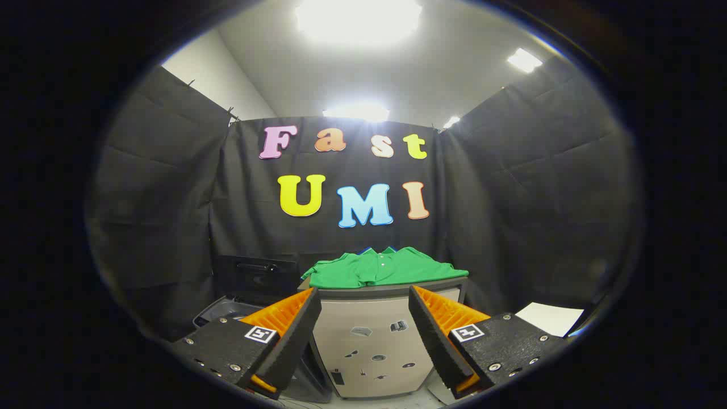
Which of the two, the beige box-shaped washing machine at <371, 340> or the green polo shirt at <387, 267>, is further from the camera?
The green polo shirt.
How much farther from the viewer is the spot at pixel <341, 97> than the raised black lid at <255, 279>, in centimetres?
About 178.1 centimetres.
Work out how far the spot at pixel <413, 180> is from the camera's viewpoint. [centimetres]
About 127.2 centimetres.
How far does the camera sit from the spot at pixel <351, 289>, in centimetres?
About 35.8 centimetres.
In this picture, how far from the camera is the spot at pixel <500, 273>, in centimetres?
About 79.6 centimetres.
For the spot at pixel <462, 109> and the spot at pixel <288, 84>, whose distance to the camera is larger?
The spot at pixel <462, 109>.
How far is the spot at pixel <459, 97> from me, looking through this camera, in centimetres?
About 212.8 centimetres.
